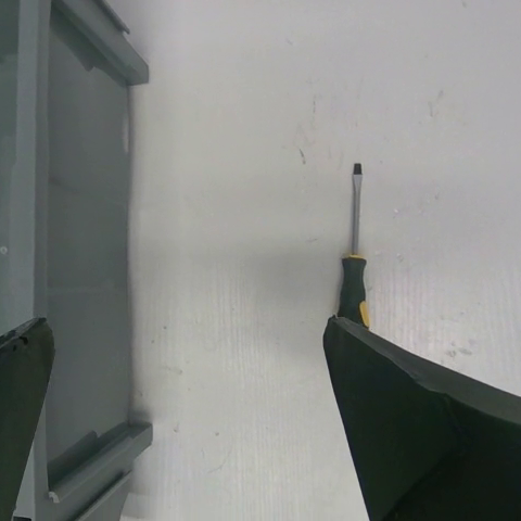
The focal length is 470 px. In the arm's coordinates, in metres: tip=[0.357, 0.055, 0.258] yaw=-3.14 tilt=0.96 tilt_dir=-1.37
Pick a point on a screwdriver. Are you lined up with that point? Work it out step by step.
Screwdriver: at (351, 304)
Where the gripper would land if lowered straight down: (273, 300)
Error right in the image ≈ 0.059 m
Error up in the image ≈ -0.002 m
Image right, in the arm's axes = (cos(yaw), sin(yaw)) = (cos(-3.14), sin(-3.14)) = (-1.000, -0.002)
Image up, in the arm's axes = (-sin(yaw), cos(yaw)) = (0.002, -1.000)
Move = error right · image right + error up · image up = 0.059 · (-1.000, -0.002) + (-0.002) · (0.002, -1.000) = (-0.059, 0.002) m
Target = tip + move = (0.357, 0.055) + (-0.059, 0.002) = (0.298, 0.057) m
Distance to move = √((-0.059)² + 0.002²) = 0.059 m
Lined up (within 0.02 m)? 0.059 ≥ 0.02, so no
